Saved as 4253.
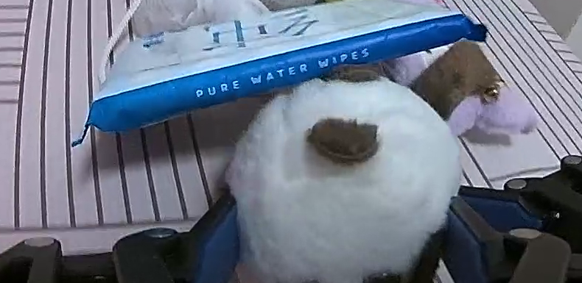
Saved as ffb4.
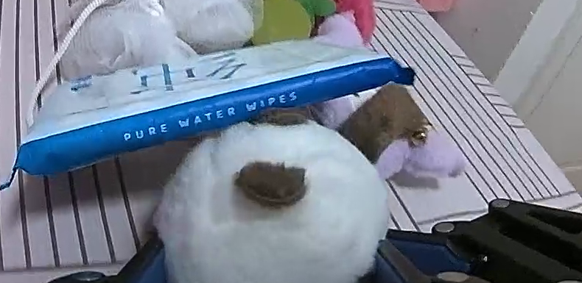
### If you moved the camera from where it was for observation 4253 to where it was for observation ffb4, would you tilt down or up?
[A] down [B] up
[B]

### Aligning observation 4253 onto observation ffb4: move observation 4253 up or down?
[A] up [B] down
[B]

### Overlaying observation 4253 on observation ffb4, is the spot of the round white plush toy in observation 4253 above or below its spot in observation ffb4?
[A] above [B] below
[A]

